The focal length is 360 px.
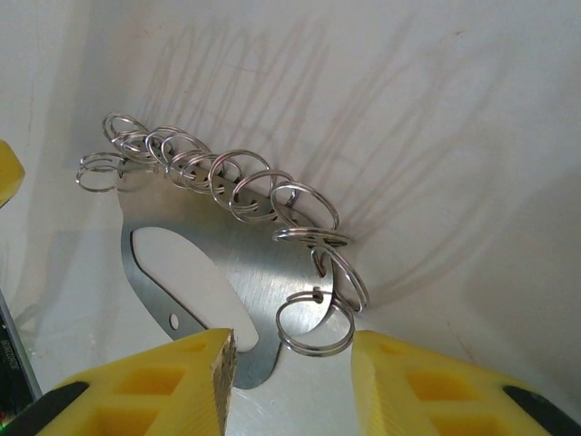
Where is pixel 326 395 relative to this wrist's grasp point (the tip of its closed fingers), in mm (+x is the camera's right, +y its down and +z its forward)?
(11, 24, 22)

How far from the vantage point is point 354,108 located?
0.109 m

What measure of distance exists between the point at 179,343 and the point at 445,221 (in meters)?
0.072

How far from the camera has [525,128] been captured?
3.18 inches

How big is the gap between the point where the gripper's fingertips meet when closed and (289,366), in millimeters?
37

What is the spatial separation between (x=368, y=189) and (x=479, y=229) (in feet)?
0.105

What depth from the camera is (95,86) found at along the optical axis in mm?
226

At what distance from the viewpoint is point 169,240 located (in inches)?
6.84

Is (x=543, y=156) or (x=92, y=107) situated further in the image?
(x=92, y=107)

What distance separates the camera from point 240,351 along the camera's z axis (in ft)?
0.465

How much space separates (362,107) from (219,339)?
0.076 m

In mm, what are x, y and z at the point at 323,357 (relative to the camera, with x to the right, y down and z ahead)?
(11, 46, 116)

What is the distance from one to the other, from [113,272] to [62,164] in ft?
0.366

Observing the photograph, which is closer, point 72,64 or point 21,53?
point 72,64

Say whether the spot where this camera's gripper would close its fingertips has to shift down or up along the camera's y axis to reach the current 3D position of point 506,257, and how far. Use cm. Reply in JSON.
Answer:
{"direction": "up", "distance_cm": 2.4}

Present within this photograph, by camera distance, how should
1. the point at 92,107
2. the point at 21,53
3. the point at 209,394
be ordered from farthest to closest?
the point at 21,53 → the point at 92,107 → the point at 209,394

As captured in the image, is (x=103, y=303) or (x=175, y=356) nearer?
(x=175, y=356)

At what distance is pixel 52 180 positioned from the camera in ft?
0.917

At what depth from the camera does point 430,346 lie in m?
0.095

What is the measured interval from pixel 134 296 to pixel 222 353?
13.6 cm

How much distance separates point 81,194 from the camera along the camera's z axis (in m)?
0.243

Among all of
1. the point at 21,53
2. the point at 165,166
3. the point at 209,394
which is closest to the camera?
the point at 209,394

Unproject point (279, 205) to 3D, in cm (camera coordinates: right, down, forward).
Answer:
(-0.3, -0.4, 12.7)

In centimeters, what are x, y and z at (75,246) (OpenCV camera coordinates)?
(-15.0, 2.0, 25.0)

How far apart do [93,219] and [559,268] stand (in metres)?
0.241

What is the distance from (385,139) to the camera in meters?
0.102

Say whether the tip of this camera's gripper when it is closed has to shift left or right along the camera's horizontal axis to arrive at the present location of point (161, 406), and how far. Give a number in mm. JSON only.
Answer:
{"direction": "left", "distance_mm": 22}
